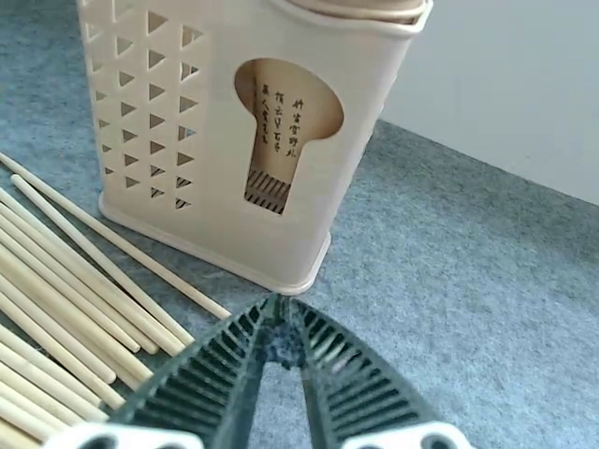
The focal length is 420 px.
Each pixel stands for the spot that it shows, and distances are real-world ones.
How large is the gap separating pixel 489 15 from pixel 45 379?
0.409 meters

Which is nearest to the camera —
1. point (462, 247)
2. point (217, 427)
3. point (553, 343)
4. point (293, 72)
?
point (217, 427)

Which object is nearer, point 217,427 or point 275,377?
point 217,427

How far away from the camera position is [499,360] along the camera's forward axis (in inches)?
10.14

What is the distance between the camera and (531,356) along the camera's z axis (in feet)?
0.874

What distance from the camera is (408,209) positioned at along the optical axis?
34.6cm

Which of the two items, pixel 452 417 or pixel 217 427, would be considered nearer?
pixel 217 427

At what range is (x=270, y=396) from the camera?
0.674 ft

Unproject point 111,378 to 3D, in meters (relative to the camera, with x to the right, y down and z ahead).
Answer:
(-0.088, 0.068, 0.188)

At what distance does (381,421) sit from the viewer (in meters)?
0.080

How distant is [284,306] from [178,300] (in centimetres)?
12.5

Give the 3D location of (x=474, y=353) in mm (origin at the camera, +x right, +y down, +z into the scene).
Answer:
(99, 78, 257)

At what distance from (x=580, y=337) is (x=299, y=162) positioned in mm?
240

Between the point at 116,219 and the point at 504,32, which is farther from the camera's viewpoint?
the point at 504,32

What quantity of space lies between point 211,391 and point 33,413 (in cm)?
13.0

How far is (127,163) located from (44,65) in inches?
8.55

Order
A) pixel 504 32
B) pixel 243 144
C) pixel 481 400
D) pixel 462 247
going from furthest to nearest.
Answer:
pixel 504 32 → pixel 462 247 → pixel 481 400 → pixel 243 144

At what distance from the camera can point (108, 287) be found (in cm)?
21.8

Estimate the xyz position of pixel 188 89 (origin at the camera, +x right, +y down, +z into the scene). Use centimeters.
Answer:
(-5.2, -5.8, 18.1)

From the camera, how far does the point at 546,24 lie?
0.356 metres

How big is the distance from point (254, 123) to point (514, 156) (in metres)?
0.340

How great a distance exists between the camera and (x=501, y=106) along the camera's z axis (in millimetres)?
407

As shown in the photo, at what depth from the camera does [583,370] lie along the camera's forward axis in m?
0.269
